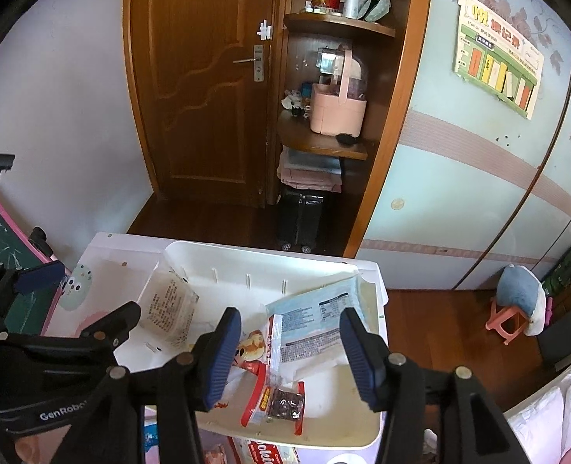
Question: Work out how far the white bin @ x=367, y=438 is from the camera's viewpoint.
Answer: 16.6 cm

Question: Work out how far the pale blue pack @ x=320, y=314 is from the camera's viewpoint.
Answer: 30.5 cm

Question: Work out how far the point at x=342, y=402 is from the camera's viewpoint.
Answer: 25.3 cm

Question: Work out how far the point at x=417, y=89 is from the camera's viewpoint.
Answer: 48.2 cm

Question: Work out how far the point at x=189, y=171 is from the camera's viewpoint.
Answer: 141.0 cm

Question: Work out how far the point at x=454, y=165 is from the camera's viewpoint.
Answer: 62.9 cm

